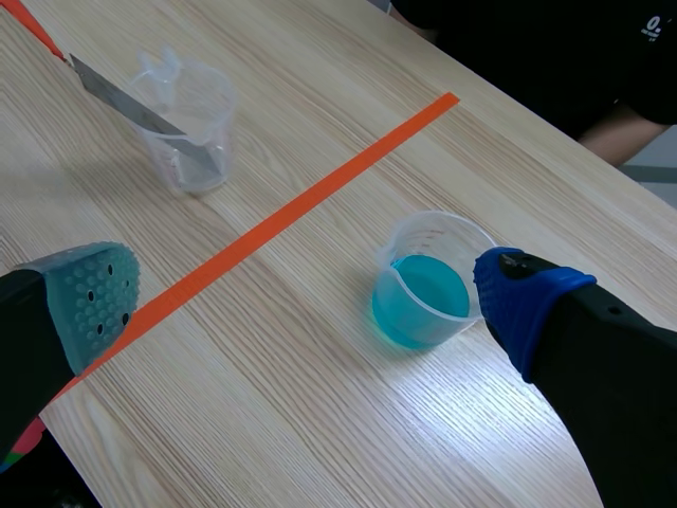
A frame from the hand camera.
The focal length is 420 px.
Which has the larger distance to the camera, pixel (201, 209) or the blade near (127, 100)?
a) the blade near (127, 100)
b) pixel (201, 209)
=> b
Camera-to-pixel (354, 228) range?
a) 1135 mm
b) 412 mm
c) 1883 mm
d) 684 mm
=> b
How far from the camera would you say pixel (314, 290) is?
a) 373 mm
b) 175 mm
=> a
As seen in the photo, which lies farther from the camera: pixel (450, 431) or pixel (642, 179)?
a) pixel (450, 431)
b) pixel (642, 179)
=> b
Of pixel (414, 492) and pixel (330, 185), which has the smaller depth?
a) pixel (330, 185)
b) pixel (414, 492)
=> b
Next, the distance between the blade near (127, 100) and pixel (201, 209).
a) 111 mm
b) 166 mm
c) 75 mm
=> a
